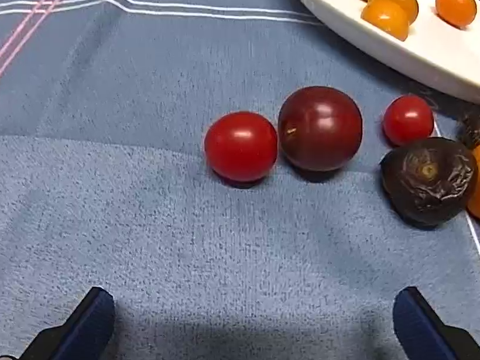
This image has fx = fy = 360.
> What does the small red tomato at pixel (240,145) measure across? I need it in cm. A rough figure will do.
3 cm
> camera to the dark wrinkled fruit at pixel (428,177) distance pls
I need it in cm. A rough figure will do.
15 cm
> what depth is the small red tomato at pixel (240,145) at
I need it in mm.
143 mm
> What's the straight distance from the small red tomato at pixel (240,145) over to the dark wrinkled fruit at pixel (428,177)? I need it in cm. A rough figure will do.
8 cm
